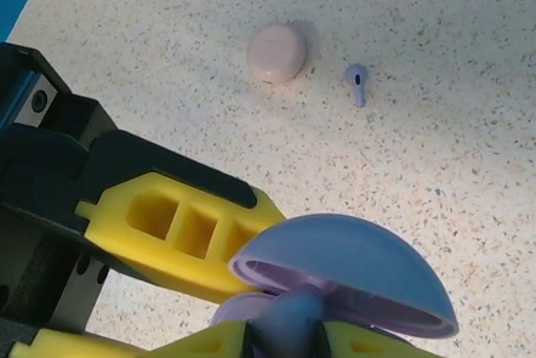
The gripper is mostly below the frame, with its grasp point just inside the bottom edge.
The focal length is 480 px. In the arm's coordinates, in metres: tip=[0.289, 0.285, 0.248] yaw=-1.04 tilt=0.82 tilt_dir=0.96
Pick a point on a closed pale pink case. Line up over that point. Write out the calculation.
Closed pale pink case: at (277, 52)
Where the gripper would land: (285, 345)
Gap right in the picture: about -0.101 m
Gap up in the picture: about 0.196 m
Picture right, in the arm's axes = (cos(yaw), sin(yaw)) = (cos(-1.04), sin(-1.04)) = (0.506, -0.862)
Picture up, in the arm's axes = (-sin(yaw), cos(yaw)) = (0.862, 0.506)
Move = gap right * picture right + gap up * picture up = -0.101 * (0.506, -0.862) + 0.196 * (0.862, 0.506) = (0.118, 0.186) m
Target = tip + move = (0.289, 0.285) + (0.118, 0.186) = (0.407, 0.471) m
Distance to move = sqrt(0.118^2 + 0.186^2) = 0.220 m
Lined up to begin with (within 0.02 m)? 0.220 >= 0.02, so no
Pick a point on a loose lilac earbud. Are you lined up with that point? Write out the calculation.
Loose lilac earbud: at (357, 81)
Where the gripper would land: (285, 345)
Gap right in the picture: about -0.041 m (measured in the arm's xy plane; from this camera angle, the point appears right of the landing spot)
Gap up in the picture: about 0.163 m
Picture right, in the arm's axes = (cos(yaw), sin(yaw)) = (cos(-1.04), sin(-1.04)) = (0.506, -0.862)
Picture up, in the arm's axes = (-sin(yaw), cos(yaw)) = (0.862, 0.506)
Move = gap right * picture right + gap up * picture up = -0.041 * (0.506, -0.862) + 0.163 * (0.862, 0.506) = (0.120, 0.118) m
Target = tip + move = (0.289, 0.285) + (0.120, 0.118) = (0.409, 0.403) m
Distance to move = sqrt(0.120^2 + 0.118^2) = 0.168 m
Lined up (within 0.02 m)? 0.168 >= 0.02, so no
